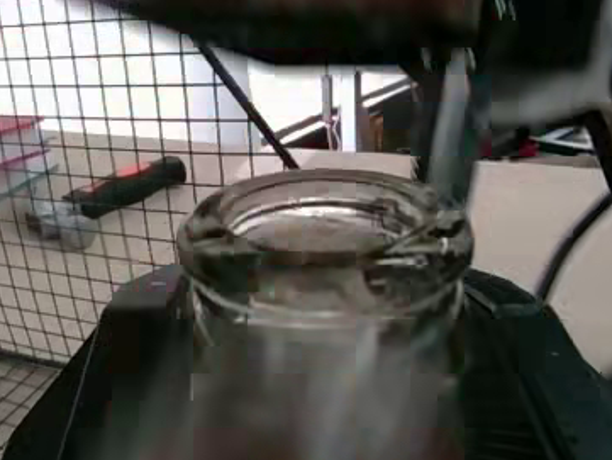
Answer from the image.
depth of the point at [546, 85] relative to the point at [446, 330], how much more
[centimetres]
5.6 cm.
I want to know how far the point at [446, 330] is from the point at [202, 350]. [centimetres]
2.7 cm.
What's the depth to the point at [148, 184] in centimetres?
59.5 cm.
